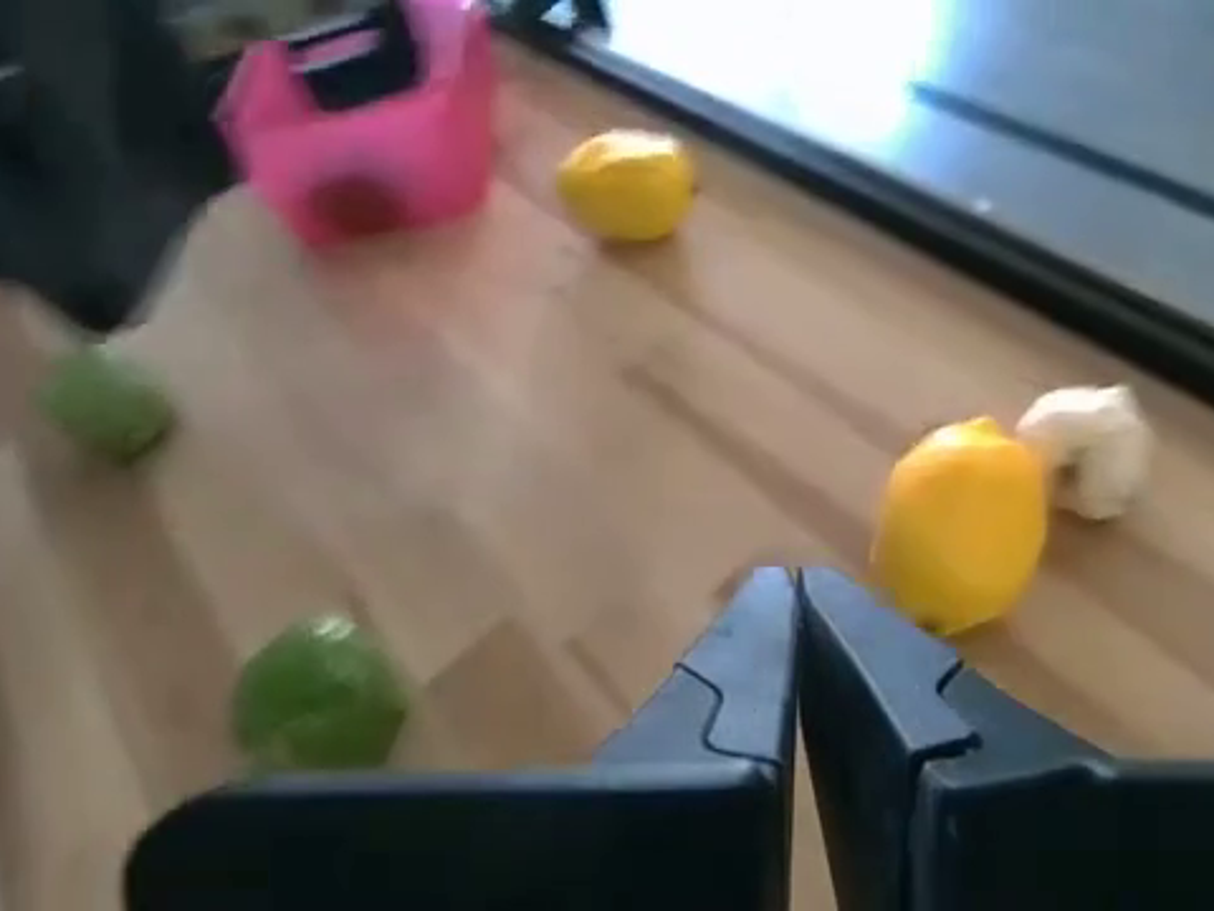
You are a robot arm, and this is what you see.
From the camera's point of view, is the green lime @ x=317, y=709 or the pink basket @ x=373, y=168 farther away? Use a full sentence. Between the pink basket @ x=373, y=168 and the green lime @ x=317, y=709, the object deeper in the scene is the pink basket.
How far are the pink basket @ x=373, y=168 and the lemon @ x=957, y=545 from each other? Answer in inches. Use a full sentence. The real-world distance between the pink basket @ x=373, y=168 and the lemon @ x=957, y=545 is approximately 13.7 inches.
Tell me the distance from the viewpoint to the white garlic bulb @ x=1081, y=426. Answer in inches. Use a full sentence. Looking through the camera, the white garlic bulb @ x=1081, y=426 is about 10.2 inches away.
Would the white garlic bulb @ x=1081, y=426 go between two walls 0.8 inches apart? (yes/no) No.
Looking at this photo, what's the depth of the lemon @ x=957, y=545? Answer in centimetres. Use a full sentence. The lemon @ x=957, y=545 appears at a camera distance of 23.7 centimetres.
